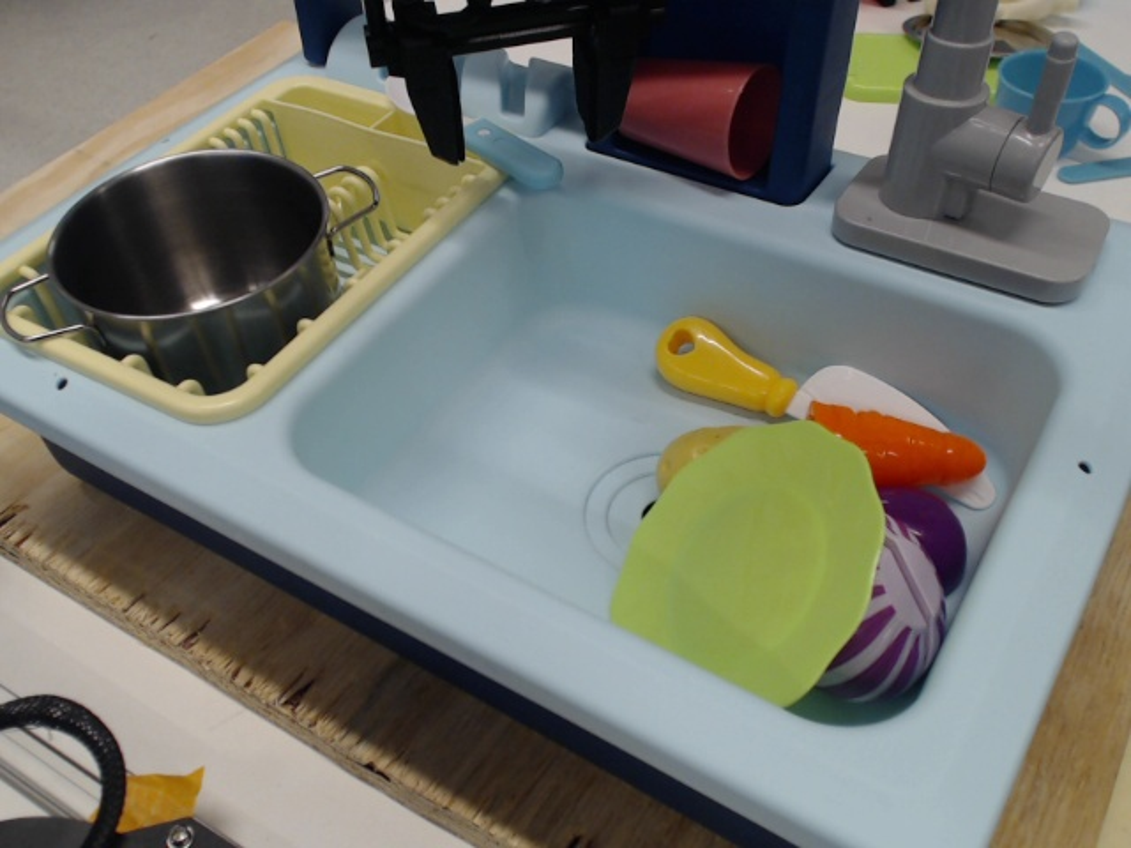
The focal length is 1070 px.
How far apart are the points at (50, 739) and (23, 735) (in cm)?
0.7
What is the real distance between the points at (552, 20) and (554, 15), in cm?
0.2
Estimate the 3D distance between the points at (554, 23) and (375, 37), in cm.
6.1
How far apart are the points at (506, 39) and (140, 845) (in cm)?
27.2
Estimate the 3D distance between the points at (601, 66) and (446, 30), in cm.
5.5
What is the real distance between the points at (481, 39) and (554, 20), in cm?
2.6
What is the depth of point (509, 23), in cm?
36.6
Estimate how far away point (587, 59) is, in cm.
38.9
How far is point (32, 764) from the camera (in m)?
0.273
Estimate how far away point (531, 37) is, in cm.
37.2
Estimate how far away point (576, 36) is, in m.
0.376
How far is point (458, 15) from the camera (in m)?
0.369
